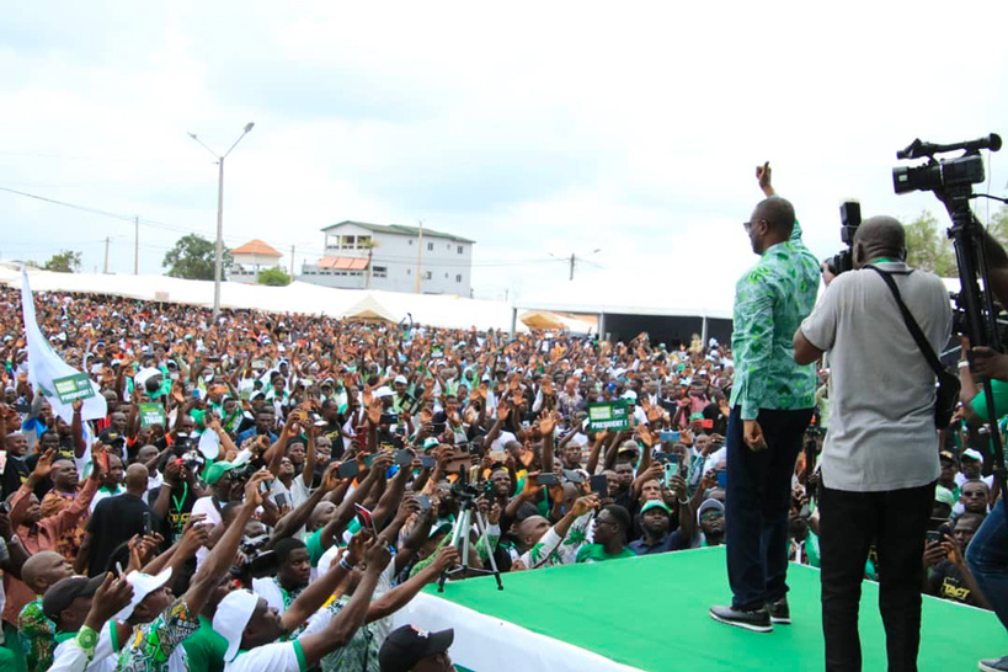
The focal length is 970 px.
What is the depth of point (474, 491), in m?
4.578
